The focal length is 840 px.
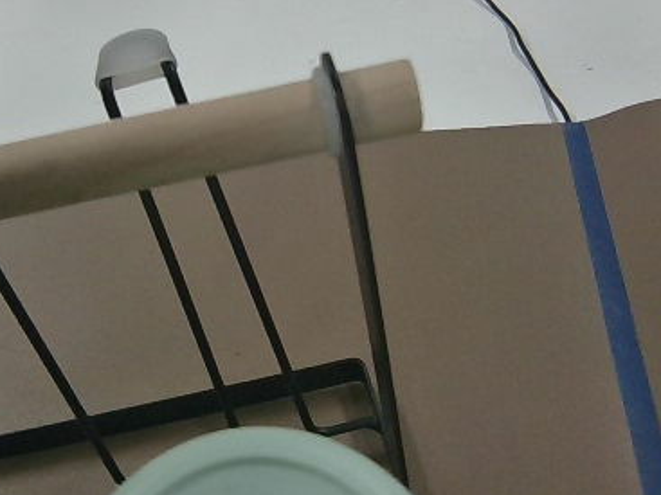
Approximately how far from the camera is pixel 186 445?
0.128 meters

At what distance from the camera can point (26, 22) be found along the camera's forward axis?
78.0 cm

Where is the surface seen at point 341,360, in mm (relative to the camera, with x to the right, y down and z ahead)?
(4, 42, 312)

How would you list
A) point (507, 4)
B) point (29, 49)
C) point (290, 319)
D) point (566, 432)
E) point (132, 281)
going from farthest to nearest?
1. point (29, 49)
2. point (507, 4)
3. point (132, 281)
4. point (290, 319)
5. point (566, 432)

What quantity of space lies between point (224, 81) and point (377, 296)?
0.500 meters

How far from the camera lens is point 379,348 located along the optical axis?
0.671ft

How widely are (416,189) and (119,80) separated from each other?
0.675ft

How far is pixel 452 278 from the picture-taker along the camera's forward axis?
0.350 meters

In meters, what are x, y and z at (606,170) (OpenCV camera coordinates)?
(0.122, -0.035, 0.382)

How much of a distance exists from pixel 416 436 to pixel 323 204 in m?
0.128

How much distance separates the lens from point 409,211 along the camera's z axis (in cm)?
38.0

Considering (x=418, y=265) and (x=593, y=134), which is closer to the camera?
(x=418, y=265)

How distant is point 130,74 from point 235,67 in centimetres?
47.9

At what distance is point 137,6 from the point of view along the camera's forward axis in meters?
0.772

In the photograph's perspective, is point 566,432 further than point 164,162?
Yes

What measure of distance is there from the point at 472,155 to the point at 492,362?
0.389 feet

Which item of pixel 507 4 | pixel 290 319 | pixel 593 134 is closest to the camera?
pixel 290 319

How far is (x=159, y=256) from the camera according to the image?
37.9 centimetres

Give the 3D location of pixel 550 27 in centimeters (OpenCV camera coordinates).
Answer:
(16.8, -16.9, 65.1)

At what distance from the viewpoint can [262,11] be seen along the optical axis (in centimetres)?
73.1

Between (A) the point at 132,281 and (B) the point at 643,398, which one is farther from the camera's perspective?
(A) the point at 132,281

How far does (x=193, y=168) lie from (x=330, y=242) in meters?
0.223

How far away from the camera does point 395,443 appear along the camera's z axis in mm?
232
